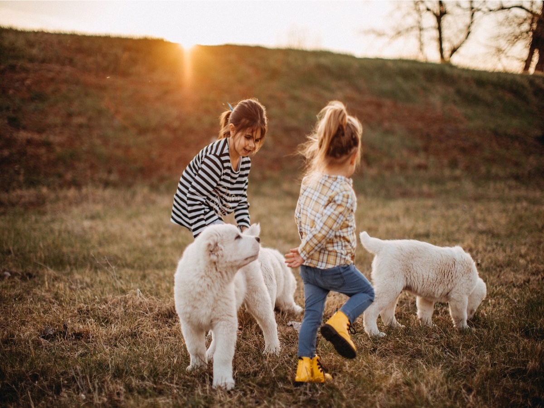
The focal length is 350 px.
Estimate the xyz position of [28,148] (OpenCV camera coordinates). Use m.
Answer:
(-11.08, -2.53, 16.03)

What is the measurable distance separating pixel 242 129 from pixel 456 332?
3.40 metres

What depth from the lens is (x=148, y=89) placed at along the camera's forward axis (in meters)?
21.6

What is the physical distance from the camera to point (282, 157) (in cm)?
1922

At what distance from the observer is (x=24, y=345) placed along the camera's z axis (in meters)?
3.81

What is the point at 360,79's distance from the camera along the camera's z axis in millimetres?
26875

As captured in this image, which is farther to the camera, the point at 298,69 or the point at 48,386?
the point at 298,69

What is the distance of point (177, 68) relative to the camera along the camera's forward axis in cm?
2414

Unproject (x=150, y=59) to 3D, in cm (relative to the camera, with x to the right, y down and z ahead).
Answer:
(-820, -979, 2383)

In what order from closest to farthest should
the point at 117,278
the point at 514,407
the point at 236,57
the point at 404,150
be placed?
the point at 514,407
the point at 117,278
the point at 404,150
the point at 236,57

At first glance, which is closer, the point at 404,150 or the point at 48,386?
the point at 48,386

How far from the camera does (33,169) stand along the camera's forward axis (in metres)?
15.2

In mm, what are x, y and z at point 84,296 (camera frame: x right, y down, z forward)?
(-2741, 1352, 5141)

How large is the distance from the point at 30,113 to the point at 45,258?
14188 mm

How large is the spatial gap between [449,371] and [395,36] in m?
37.0

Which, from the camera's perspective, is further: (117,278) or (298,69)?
(298,69)

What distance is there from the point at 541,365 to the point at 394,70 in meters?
28.7

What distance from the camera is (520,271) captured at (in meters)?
6.08

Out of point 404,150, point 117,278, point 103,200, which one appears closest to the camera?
point 117,278

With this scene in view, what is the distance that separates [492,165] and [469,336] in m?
18.8

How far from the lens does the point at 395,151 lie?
2047 centimetres

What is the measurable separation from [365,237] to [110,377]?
301cm

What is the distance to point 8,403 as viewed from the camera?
294 centimetres
